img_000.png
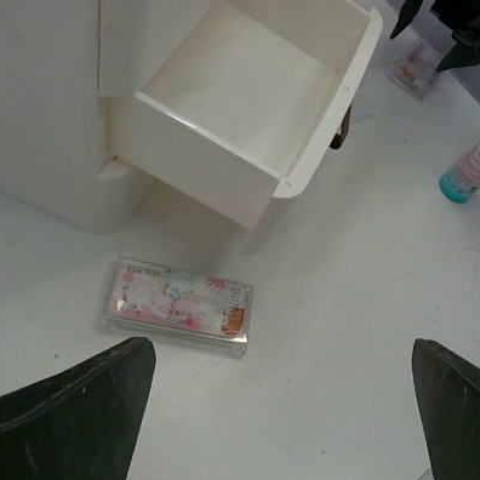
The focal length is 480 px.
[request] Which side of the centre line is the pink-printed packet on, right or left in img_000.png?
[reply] left
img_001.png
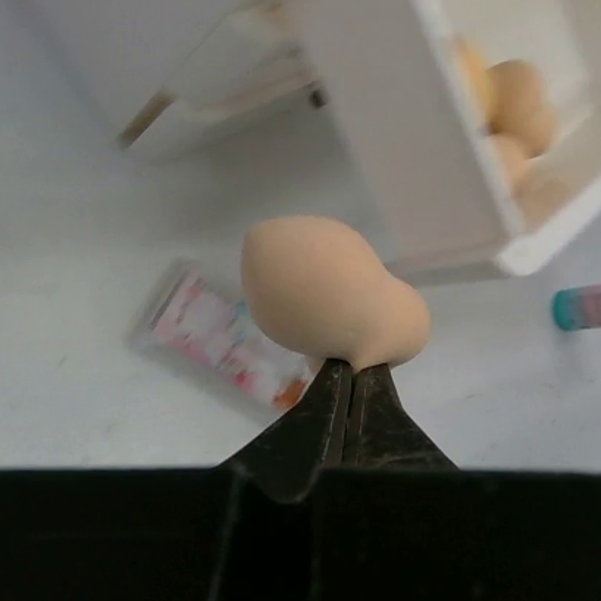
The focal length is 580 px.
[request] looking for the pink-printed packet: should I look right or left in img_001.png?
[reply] left
